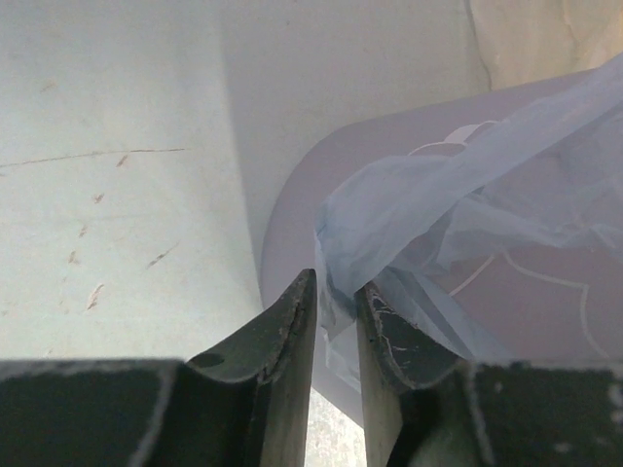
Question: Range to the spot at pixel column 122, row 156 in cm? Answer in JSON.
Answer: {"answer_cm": 18.8}

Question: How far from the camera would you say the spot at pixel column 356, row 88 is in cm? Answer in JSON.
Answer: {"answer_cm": 26.3}

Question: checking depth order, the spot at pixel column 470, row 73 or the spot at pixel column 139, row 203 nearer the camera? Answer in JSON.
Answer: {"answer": "spot at pixel column 139, row 203"}

